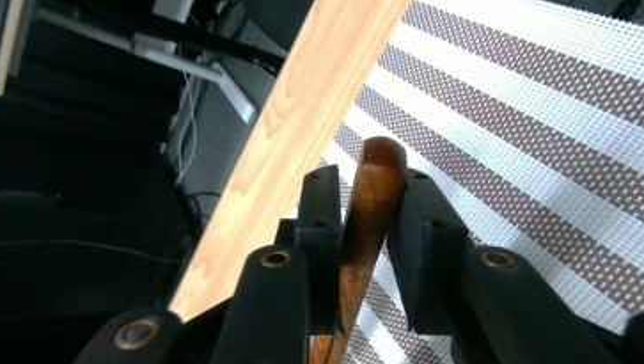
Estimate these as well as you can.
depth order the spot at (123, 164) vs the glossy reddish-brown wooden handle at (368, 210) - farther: spot at (123, 164)
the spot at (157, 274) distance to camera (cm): 145
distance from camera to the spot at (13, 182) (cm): 130
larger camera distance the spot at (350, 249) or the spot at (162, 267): spot at (162, 267)
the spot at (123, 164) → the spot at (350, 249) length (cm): 188
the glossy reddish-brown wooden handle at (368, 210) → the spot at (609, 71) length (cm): 9
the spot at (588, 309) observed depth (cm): 11
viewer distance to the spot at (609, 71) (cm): 12
